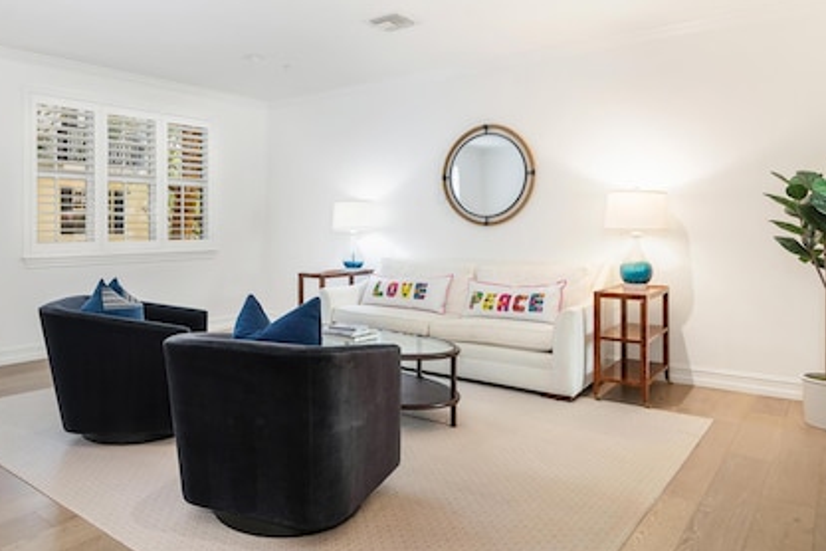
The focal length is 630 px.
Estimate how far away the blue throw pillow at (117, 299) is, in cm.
342.0
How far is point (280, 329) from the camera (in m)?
2.40
